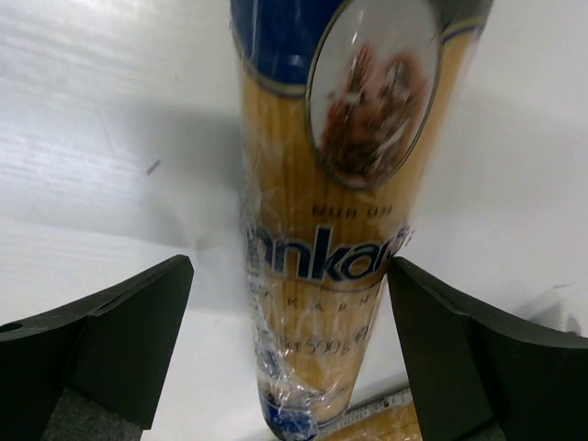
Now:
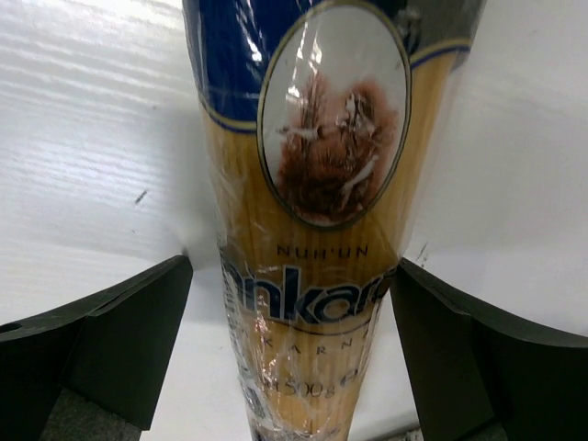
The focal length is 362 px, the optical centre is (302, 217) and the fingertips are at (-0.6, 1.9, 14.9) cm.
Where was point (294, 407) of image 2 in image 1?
[311, 366]
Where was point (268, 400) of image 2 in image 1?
[287, 361]
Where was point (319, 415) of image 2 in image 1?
[333, 373]
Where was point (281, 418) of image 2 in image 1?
[298, 377]
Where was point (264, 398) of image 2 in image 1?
[282, 359]
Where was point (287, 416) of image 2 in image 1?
[303, 375]
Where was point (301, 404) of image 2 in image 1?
[319, 362]
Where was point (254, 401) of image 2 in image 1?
[271, 365]
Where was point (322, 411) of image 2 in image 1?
[336, 368]
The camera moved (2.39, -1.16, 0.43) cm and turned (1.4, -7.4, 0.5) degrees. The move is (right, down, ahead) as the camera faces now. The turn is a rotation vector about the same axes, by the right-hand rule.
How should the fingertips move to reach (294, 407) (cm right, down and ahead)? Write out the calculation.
In image 1: (311, 366)
Lens distortion: small
Without the rotation = (311, 366) rotated by (-1.4, 7.4, -0.5) degrees = (360, 378)
Parallax in x = 360 - 294 = 66 px
Pixels from centre = 360 - 302 = 58 px
Depth = (focal length * move right - pixels from centre * move ahead) / parallax = (362 * 2.39 - 58 * 0.43) / 66 = (865.18 - 24.94) / 66 = 840.24 / 66 = 12.7 cm
Right of the camera = (x - centre x) * depth / focal length = (294 - 302) * 12.7 / 362 = -0.3 cm
Down from the camera = (y - centre y) * depth / focal length = (407 - 217) * 12.7 / 362 = 6.7 cm
Offset = (right, down, depth) - fingertips = (-0.3, 6.7, 12.7) - (-0.6, 1.9, 14.9) = (0.3, 4.8, -2.2) cm
Would the fingertips close on that exact spot? no
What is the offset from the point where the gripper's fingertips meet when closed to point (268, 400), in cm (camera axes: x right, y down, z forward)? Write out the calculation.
In image 1: (287, 361)
Lens distortion: small
Without the rotation = (287, 361) rotated by (-1.4, 7.4, -0.5) degrees = (335, 372)
Parallax in x = 335 - 268 = 67 px
Pixels from centre = 335 - 302 = 33 px
Depth = (focal length * move right - pixels from centre * move ahead) / parallax = (362 * 2.39 - 33 * 0.43) / 67 = (865.18 - 14.19) / 67 = 850.99 / 67 = 12.7 cm
Right of the camera = (x - centre x) * depth / focal length = (268 - 302) * 12.7 / 362 = -1.2 cm
Down from the camera = (y - centre y) * depth / focal length = (400 - 217) * 12.7 / 362 = 6.4 cm
Offset = (right, down, depth) - fingertips = (-1.2, 6.4, 12.7) - (-0.6, 1.9, 14.9) = (-0.6, 4.5, -2.2) cm
Would the fingertips close on that exact spot? maybe
